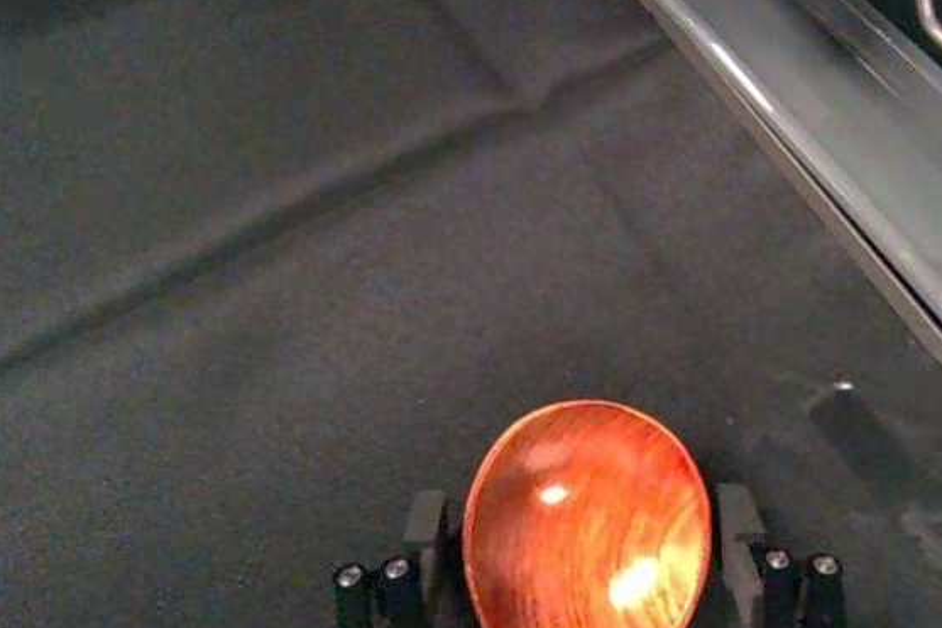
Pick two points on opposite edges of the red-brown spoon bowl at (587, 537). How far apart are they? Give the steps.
Actual span ≈ 6.4 cm
Edge pixels: (463, 535), (710, 518)
Span in the image = √((710 − 463)² + (535 − 518)²) = 248 px
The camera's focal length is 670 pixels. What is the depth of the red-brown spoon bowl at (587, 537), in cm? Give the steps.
Distance from the camera = focal length × actual span / span in the image = 670 × 6.4 / 248 = 17.3 cm
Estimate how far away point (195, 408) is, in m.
0.202
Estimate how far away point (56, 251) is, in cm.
22.5
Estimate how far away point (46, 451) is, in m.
0.196
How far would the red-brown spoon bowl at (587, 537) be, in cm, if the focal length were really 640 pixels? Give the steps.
Distance from the camera = focal length × actual span / span in the image = 640 × 6.4 / 248 = 16.5 cm
